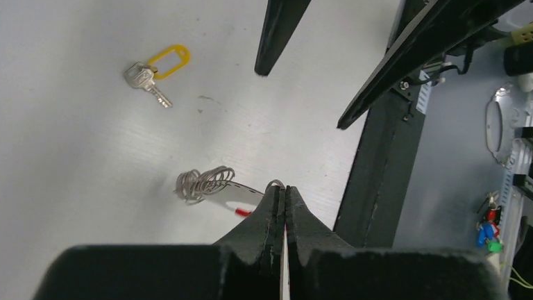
- Report the depth value at the yellow tag. [centimeters]
- 32.1 centimeters
- How long is the yellow tag in actual size in centimeters?
- 3.8 centimeters
- Say the depth of the silver key. [centimeters]
- 29.9 centimeters
